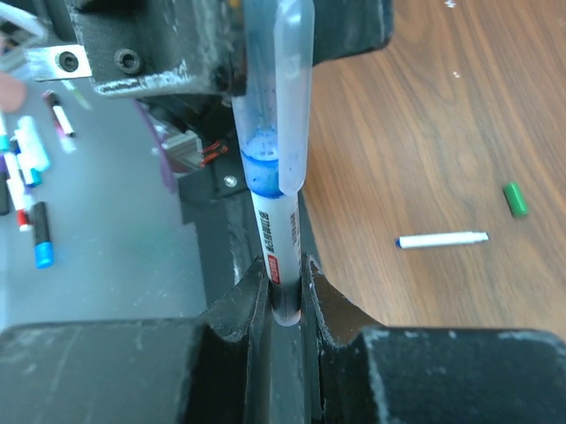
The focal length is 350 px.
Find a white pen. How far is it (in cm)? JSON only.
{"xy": [443, 238], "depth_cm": 33.6}
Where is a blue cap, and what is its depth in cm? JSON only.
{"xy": [44, 249], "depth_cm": 51.2}
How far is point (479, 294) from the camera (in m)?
0.321
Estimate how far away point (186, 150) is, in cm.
46.8
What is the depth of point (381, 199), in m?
0.370
